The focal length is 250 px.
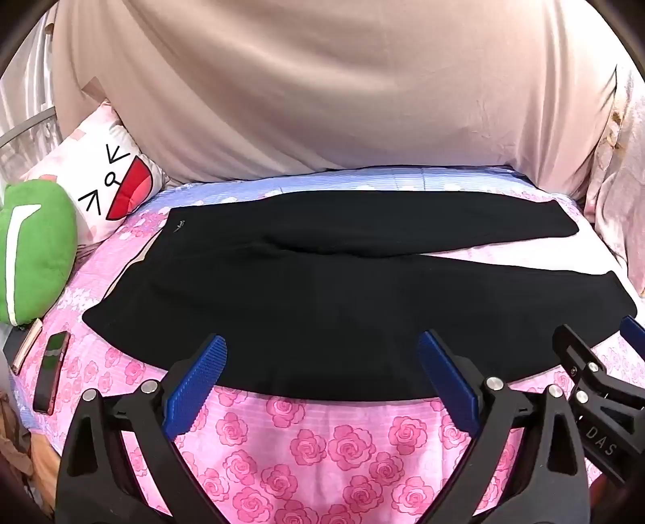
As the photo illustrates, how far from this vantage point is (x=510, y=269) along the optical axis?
10.98 inches

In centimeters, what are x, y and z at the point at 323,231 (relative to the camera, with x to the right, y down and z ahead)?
(0.4, -4.0, 32.5)

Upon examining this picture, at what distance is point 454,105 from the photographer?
1.137 feet

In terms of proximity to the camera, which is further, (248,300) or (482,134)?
(482,134)

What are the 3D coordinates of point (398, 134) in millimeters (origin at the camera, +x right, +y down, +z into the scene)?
(152, -250, 423)

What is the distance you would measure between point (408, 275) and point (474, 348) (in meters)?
0.123

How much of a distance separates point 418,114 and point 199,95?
44.8cm

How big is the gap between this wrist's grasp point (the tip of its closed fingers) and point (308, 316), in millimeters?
133

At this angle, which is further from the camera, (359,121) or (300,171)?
(300,171)

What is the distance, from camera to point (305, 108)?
0.393m

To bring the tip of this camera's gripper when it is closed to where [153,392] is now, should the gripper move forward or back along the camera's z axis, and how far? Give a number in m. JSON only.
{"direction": "back", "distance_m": 0.069}

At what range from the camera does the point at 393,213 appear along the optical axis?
0.391 metres

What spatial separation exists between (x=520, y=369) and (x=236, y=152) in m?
0.643

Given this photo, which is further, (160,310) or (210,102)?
(210,102)

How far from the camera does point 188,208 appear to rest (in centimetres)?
48.2

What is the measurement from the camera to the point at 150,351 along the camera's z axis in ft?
0.759

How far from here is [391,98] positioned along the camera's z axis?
14.04 inches

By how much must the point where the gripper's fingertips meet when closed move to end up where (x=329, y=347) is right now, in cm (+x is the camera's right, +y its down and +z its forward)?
(0.9, 4.8, 10.1)

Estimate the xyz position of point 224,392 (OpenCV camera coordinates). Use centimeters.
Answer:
(-9.4, 12.7, 20.4)

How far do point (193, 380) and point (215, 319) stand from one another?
20.2cm

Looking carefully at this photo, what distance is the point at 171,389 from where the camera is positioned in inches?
2.63

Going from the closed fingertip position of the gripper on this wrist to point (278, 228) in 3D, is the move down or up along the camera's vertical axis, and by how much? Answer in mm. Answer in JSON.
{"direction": "up", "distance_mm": 82}

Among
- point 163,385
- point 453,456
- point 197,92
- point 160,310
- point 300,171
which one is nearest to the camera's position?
point 163,385

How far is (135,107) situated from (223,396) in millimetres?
684

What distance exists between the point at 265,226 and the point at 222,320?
6.15 inches

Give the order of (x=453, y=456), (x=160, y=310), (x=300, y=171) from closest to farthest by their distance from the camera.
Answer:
(x=453, y=456) < (x=160, y=310) < (x=300, y=171)

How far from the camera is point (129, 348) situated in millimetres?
232
